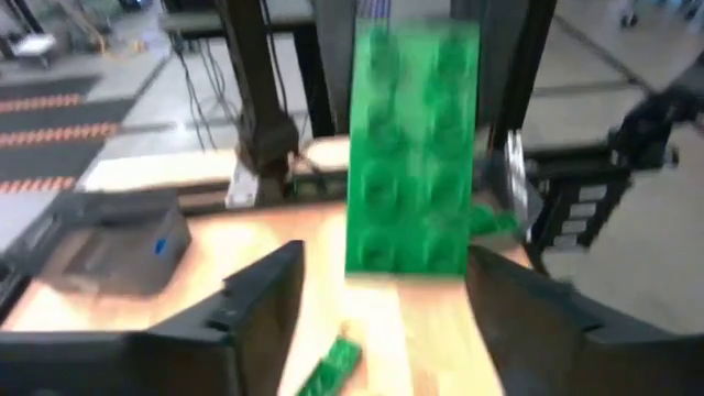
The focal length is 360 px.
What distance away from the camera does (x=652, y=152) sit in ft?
1.839

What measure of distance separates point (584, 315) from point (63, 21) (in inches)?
196.79

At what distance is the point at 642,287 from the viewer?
126.0cm

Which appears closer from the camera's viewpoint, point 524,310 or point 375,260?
point 524,310

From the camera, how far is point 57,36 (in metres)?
3.452

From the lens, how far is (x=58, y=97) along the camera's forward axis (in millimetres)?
2861

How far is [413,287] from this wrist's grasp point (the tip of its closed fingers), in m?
0.380

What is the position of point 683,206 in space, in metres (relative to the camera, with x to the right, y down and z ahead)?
(1.412, 0.021, 1.511)

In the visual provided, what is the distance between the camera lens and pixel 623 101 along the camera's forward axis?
2100 mm

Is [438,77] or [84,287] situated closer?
[438,77]

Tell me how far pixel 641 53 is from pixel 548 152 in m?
2.661

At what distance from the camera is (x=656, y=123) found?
531 mm

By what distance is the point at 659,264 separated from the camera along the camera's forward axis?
132.2 centimetres

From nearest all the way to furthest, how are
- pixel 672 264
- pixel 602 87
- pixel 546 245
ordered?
1. pixel 546 245
2. pixel 672 264
3. pixel 602 87

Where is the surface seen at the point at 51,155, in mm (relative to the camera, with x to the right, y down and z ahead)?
(-1969, -297, 2284)

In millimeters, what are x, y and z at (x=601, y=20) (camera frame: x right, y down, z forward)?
(2002, -1471, 2860)

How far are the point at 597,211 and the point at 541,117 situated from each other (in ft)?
5.457

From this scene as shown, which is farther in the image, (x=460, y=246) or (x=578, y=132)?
(x=578, y=132)

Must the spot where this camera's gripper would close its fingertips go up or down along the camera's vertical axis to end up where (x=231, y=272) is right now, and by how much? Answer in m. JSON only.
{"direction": "down", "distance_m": 0.083}

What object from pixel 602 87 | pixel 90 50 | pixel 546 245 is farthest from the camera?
pixel 90 50

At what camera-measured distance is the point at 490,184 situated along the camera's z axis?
57.2cm

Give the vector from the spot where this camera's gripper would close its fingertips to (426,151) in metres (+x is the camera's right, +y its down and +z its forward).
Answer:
(0.009, -0.032, -0.016)

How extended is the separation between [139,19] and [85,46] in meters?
0.840

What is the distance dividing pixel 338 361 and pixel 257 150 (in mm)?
299

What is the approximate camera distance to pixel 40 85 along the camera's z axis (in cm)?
303.4

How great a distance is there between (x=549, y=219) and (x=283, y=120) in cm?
48.6

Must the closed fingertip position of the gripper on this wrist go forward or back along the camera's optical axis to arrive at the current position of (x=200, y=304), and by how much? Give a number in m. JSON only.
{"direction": "back", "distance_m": 0.040}
